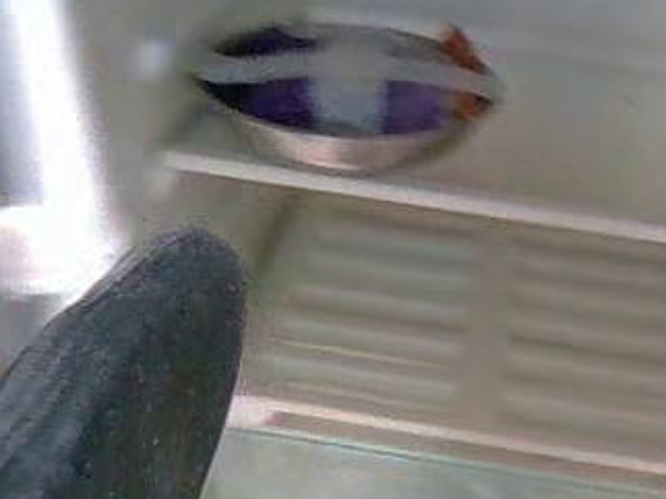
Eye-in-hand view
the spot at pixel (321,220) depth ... 648 mm.
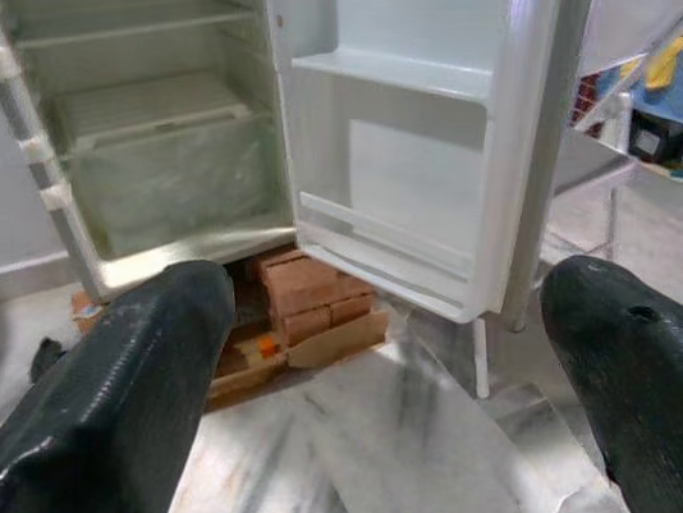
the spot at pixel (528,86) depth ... 574 mm.
